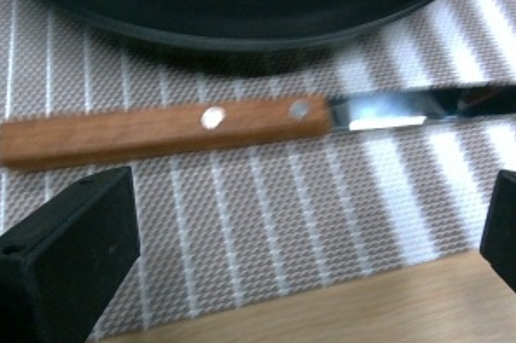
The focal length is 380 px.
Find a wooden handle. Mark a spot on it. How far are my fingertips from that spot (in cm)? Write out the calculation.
Where the fingertips would meet: pixel (309, 193), depth ≈ 11.2 cm
Wooden handle: pixel (63, 141), depth ≈ 10.8 cm
Forward = object depth - fingertip depth = 10.8 - 11.2 = -0.4 cm
Right of the fingertips ≈ -7.2 cm
Down from the fingertips ≈ -1.5 cm
Straight-line distance = sqrt(forward^2 + right^2 + down^2) = sqrt((-0.4)^2 + (-7.2)^2 + (-1.5)^2) = 7.4 cm
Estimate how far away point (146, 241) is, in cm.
11.0
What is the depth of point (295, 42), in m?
0.112
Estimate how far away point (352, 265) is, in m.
0.111
